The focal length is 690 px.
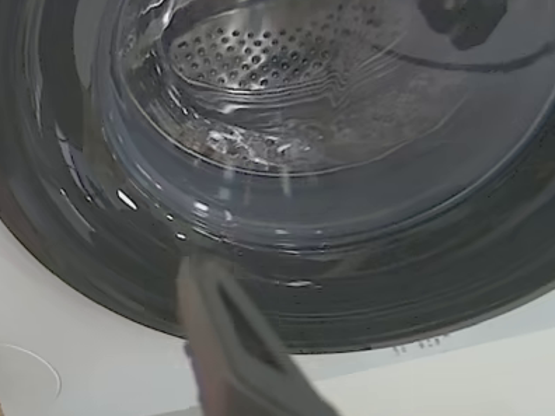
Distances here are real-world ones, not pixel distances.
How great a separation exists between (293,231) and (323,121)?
93 mm

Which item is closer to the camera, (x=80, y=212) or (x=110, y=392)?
(x=80, y=212)

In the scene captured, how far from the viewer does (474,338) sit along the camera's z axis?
631 millimetres

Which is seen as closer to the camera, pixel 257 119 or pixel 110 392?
pixel 257 119

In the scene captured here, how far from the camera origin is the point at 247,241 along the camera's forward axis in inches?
22.42

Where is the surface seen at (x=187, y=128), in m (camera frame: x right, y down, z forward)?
(-0.066, -0.060, 0.521)

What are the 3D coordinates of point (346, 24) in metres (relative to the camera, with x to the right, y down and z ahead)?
(0.044, -0.122, 0.489)

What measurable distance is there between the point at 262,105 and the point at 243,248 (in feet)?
0.38

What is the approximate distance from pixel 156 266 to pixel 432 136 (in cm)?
22.4

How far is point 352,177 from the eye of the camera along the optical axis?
570 mm

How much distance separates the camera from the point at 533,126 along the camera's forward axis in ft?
1.71

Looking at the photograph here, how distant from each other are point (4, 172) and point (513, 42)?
0.34 m

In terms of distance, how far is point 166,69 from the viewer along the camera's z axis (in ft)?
1.59

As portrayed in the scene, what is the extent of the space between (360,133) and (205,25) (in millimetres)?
147

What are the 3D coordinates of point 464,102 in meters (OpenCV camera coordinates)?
(0.122, -0.073, 0.530)

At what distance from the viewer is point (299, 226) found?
57.6cm

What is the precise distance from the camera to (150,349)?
639 mm

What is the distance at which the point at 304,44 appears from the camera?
497mm

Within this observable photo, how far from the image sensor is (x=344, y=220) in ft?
1.89

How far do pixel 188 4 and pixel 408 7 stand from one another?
139mm
